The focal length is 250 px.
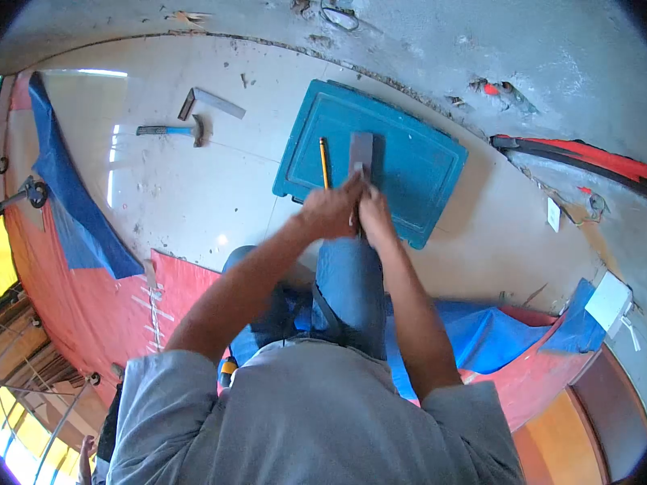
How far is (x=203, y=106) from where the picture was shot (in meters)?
0.578

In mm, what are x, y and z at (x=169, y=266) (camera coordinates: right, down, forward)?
(-566, 85, 787)

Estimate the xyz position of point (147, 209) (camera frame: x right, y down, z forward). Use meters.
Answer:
(-0.619, -0.119, 0.710)

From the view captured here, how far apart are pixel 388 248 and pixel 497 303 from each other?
0.671m

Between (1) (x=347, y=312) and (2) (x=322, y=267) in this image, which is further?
(2) (x=322, y=267)

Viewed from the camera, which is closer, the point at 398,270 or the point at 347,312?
the point at 398,270

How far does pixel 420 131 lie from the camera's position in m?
0.505

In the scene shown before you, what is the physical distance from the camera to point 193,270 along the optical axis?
78.8 centimetres

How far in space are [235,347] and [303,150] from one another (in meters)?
0.480

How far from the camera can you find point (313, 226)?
42.7 cm

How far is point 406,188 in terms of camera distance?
0.550m

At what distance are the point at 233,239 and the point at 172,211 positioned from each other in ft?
0.792

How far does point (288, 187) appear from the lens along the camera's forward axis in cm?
57.7

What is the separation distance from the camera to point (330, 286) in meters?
0.565

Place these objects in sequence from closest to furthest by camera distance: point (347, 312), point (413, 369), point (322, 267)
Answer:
1. point (413, 369)
2. point (347, 312)
3. point (322, 267)

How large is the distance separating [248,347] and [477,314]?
780 millimetres

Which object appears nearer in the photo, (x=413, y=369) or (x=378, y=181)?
(x=413, y=369)

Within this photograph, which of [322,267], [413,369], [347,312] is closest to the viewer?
[413,369]

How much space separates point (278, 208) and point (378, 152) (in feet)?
1.060

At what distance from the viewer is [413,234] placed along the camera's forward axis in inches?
23.55

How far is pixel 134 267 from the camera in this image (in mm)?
802

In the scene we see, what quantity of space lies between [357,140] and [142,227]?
2.585ft

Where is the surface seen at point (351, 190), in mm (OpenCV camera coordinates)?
(54, -100, 469)
